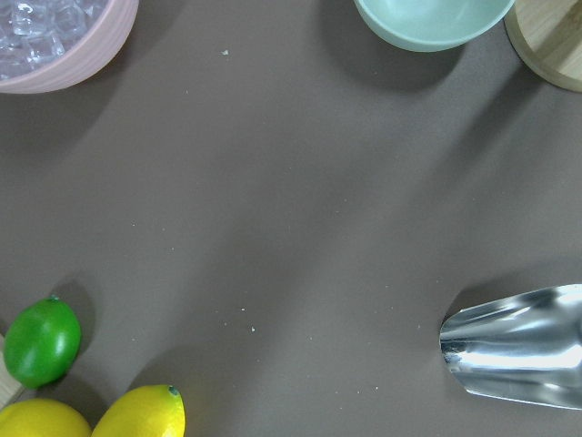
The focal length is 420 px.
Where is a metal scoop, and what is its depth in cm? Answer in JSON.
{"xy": [512, 348], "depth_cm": 34.7}
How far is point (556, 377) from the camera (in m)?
0.345
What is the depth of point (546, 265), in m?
0.363
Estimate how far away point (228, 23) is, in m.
0.379
